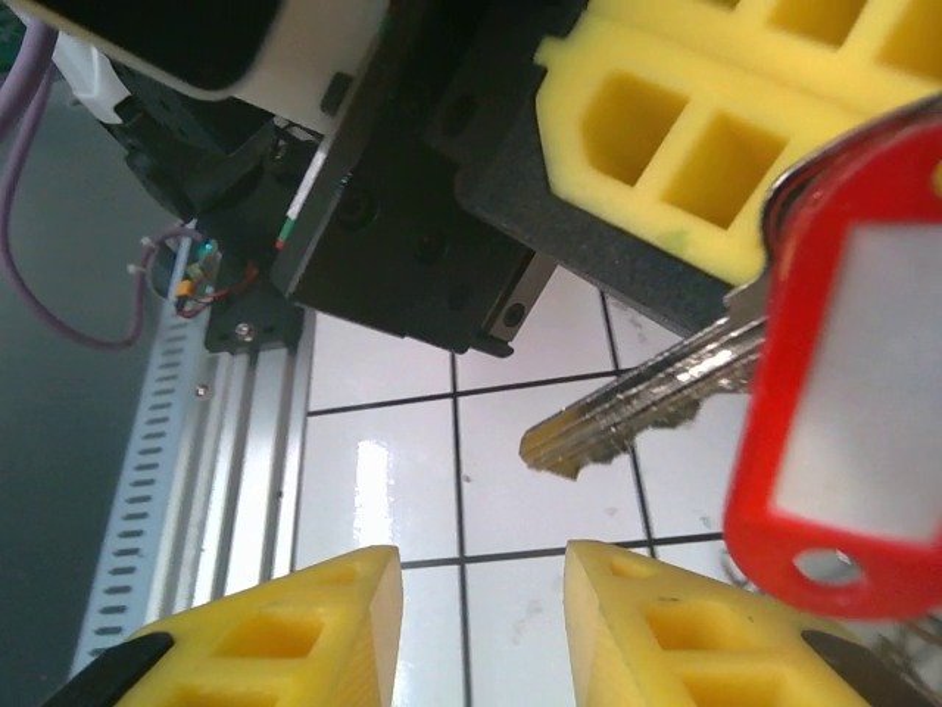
Q1. How far left/right must the TCP travel to sit in line with the red tag near (847, 444)? Report lengths in cm.
A1. The horizontal offset in the image from the tool tip to the red tag near (847, 444) is 3.2 cm right.

Q2. Need to align with the key near (648, 395): what's my horizontal and vertical correction? Report lengths in cm.
A2. Aligning the claw with the key near (648, 395) in the gripper's frame takes 1.7 cm right and 4.0 cm up.

Q3. wrist cam says up or down from the gripper's centerline for the red tag near (847, 444)?
A3. To point straight at the red tag near (847, 444), the robot's hand shifts in its camera picture up.

